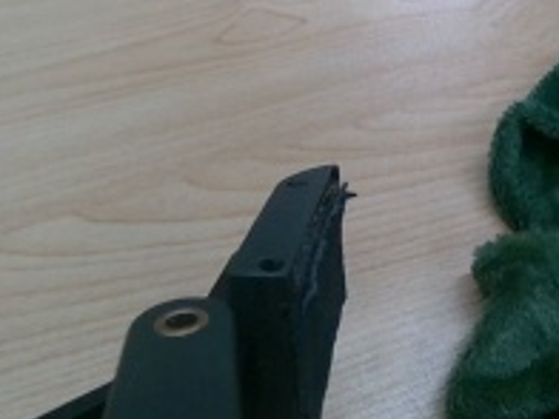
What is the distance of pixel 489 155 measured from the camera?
185 mm

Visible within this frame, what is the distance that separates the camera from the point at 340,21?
21.7 cm

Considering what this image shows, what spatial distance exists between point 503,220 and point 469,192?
13mm

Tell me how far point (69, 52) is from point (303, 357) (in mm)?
166

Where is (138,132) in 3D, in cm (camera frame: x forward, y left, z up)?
(19.5, 4.1, 2.3)

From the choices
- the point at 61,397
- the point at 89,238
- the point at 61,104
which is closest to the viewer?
the point at 61,397

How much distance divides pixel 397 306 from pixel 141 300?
0.065m

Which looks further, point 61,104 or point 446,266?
point 61,104

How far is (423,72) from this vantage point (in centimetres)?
20.3

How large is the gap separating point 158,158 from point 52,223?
0.107 ft

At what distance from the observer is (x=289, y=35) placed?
0.214 m

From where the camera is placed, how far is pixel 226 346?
0.071 m

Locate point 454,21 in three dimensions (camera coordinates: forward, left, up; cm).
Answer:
(21.5, -6.3, 6.9)

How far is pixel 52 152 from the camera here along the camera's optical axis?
0.192m

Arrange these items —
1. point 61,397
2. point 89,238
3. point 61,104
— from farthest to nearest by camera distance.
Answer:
point 61,104 > point 89,238 > point 61,397

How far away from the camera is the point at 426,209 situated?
0.176 m

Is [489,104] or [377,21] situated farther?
[377,21]

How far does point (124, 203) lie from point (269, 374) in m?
0.115

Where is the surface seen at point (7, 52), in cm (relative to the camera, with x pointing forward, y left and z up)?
(21.4, 8.4, 5.0)

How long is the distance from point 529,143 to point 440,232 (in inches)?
1.47

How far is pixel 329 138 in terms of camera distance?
0.191 metres

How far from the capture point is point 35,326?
0.166 meters

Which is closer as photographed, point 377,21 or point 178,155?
point 178,155
